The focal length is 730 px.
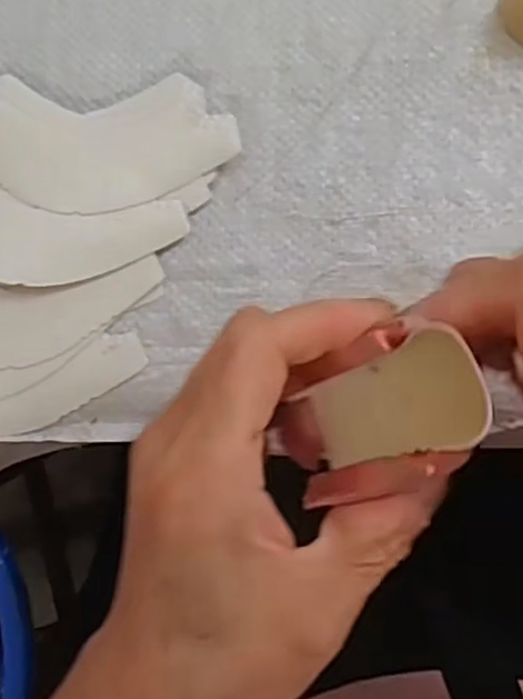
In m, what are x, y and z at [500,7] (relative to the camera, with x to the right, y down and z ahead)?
(0.092, -0.132, 0.276)

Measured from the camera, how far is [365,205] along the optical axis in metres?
0.275

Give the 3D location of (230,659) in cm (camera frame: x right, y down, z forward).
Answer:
(-0.8, 7.5, 18.3)

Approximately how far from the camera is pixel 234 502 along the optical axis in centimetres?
17.8

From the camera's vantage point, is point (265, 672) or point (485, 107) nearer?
point (265, 672)

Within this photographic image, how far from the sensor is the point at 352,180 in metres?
0.276

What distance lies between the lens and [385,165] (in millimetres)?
276

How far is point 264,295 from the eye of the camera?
0.900 feet

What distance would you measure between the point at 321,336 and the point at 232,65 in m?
0.148

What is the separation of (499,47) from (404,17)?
38 mm

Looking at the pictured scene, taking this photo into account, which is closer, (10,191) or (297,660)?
(297,660)

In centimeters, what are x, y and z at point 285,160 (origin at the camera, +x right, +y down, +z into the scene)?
(0.9, -7.4, 27.9)

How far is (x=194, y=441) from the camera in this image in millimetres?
177

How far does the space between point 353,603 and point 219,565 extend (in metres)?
0.036

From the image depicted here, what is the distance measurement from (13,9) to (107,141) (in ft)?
0.259

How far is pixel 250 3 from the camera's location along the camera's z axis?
0.282 metres

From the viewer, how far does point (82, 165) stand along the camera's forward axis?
27.1 centimetres

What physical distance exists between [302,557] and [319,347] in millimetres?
53

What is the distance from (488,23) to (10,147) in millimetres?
192

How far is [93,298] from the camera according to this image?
27.3cm

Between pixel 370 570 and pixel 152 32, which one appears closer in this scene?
pixel 370 570
